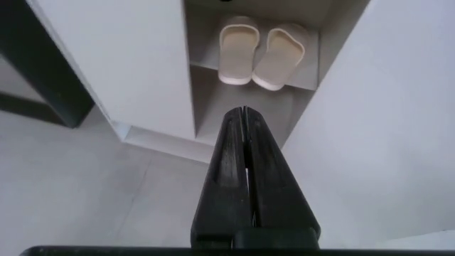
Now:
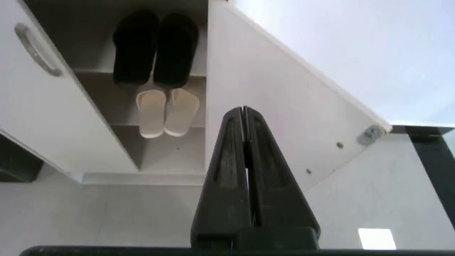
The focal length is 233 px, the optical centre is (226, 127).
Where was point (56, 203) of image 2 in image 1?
[95, 156]
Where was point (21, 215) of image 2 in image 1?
[58, 160]
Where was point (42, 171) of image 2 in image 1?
[89, 116]
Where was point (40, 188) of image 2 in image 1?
[82, 136]
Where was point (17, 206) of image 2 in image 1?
[56, 149]
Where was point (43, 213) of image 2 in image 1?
[79, 163]
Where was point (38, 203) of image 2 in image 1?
[76, 151]
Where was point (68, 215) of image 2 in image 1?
[105, 173]
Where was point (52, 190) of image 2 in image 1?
[94, 140]
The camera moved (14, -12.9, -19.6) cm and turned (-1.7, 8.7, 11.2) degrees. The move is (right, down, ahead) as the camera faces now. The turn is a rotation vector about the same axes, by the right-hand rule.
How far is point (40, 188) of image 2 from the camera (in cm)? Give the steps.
Match in image 1: (82, 136)
Lens distortion: small
Corrected for the turn = (82, 136) rotated by (1.7, -8.7, -11.2) degrees = (33, 164)
Shift in y = 164 − 188 = -24 px
Pixels from centre = 164 − 127 = 37 px
Depth = (focal length × move down − pixels from centre × move ahead) ÷ shift = (233 × (-12.9) − 37 × (-19.6)) ÷ (-24) = (-3005.7 − (-725.2)) ÷ (-24) = -2280.5 ÷ (-24) = 95.0 cm
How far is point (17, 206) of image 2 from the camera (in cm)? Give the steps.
Match in image 1: (56, 149)
Lens distortion: small
Corrected for the turn = (56, 149) rotated by (1.7, -8.7, -11.2) degrees = (4, 185)
Shift in y = 185 − 206 = -21 px
Pixels from centre = 185 − 127 = 58 px
Depth = (focal length × move down − pixels from centre × move ahead) ÷ shift = (233 × (-12.9) − 58 × (-19.6)) ÷ (-21) = (-3005.7 − (-1136.8)) ÷ (-21) = -1868.9 ÷ (-21) = 89.0 cm
